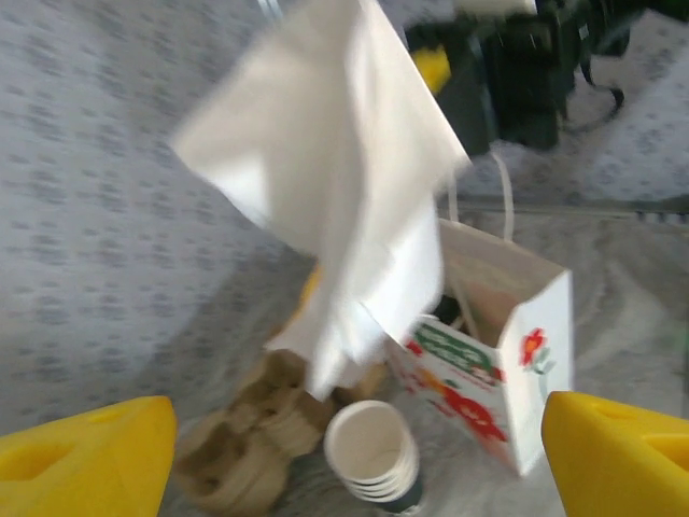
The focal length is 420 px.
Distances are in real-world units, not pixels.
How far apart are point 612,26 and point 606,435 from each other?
0.850 feet

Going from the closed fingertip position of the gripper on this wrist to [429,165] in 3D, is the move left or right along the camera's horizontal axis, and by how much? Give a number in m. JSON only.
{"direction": "right", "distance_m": 0.026}

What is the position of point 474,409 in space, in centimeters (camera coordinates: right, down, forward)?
(13.8, 16.7, 46.7)

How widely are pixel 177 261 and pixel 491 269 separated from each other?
544mm

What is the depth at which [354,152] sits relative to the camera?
5.97 inches

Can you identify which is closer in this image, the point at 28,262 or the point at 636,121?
the point at 28,262

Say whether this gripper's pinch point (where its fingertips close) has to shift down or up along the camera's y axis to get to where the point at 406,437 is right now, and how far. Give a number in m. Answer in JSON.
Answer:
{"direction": "down", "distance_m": 0.150}

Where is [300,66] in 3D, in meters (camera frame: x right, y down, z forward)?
(-0.020, -0.078, 0.171)

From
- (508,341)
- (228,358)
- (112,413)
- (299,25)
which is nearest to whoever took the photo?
(112,413)

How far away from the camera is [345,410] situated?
0.48 m

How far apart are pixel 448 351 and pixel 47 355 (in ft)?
1.86

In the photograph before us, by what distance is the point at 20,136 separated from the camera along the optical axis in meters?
0.55

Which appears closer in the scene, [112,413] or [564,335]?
[112,413]

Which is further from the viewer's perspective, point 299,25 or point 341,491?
point 341,491

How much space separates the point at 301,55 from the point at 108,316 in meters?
0.64

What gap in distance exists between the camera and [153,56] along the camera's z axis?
0.68 meters

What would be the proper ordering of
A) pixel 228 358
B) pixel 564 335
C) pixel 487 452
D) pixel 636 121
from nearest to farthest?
1. pixel 564 335
2. pixel 487 452
3. pixel 636 121
4. pixel 228 358

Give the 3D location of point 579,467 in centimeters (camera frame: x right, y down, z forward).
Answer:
(4.3, 3.9, 7.9)

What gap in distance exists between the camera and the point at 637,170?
0.74m

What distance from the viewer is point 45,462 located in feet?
0.23

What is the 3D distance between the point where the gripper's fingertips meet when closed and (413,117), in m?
0.10

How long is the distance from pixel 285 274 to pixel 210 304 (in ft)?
0.62

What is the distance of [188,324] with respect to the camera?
789mm

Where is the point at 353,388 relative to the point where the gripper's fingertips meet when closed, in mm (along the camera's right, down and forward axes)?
(4, 152, 520)

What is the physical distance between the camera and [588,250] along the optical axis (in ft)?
2.31

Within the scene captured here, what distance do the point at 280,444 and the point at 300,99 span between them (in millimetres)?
495

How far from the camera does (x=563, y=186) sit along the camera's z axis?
840 mm
